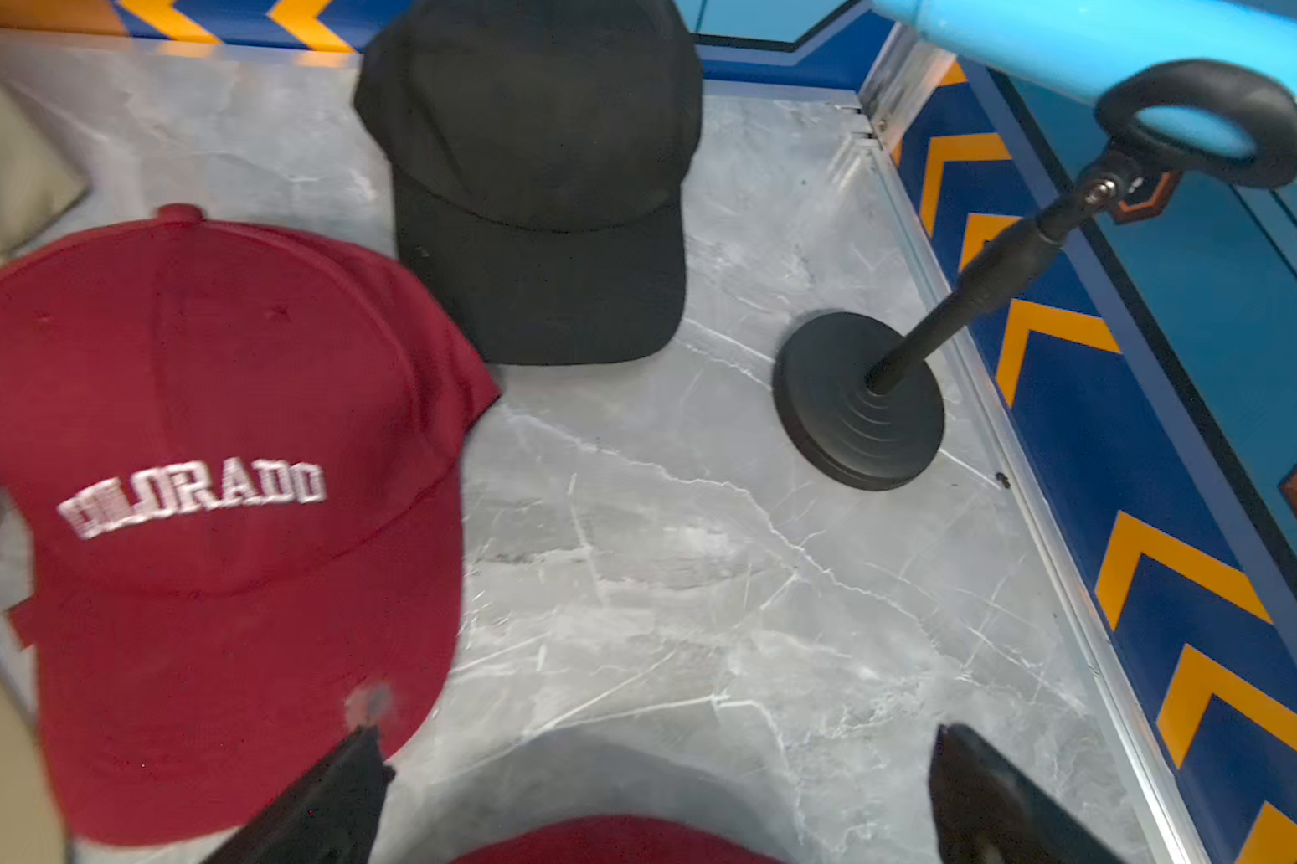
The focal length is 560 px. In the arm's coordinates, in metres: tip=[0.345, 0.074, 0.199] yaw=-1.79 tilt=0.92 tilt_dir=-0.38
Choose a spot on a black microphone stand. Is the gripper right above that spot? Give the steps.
Black microphone stand: at (859, 400)
Going straight down, the gripper lands at: (579, 735)
Gap right in the image ≈ 0.160 m
Gap up in the image ≈ 0.174 m
Image right, in the arm's axes = (cos(yaw), sin(yaw)) = (cos(-1.79), sin(-1.79)) = (-0.217, -0.976)
Image up, in the arm's axes = (-sin(yaw), cos(yaw)) = (0.976, -0.217)
Move = gap right × image right + gap up × image up = 0.160 × (-0.217, -0.976) + 0.174 × (0.976, -0.217) = (0.135, -0.194) m
New position = tip + move = (0.345, 0.074) + (0.135, -0.194) = (0.480, -0.120) m
Distance to move = √(0.135² + (-0.194)²) = 0.236 m
Lined up (within 0.02 m)? 0.236 ≥ 0.02, so no
